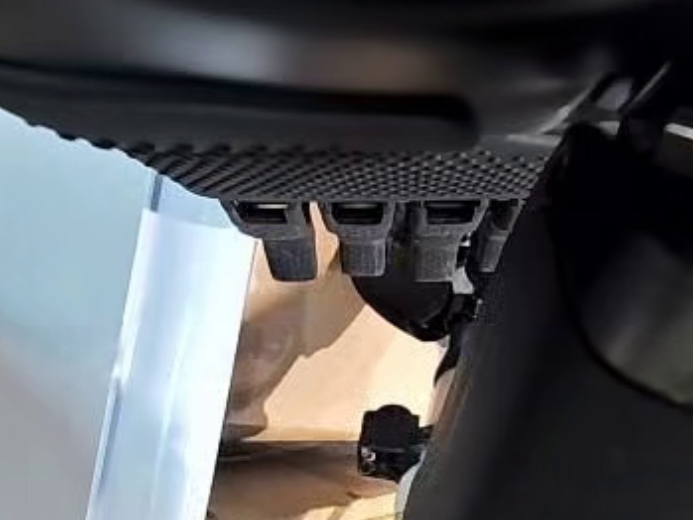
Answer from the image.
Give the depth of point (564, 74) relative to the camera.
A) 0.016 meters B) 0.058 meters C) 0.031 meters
B

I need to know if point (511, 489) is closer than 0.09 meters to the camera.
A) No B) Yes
B

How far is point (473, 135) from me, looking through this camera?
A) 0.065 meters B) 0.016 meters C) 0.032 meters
A

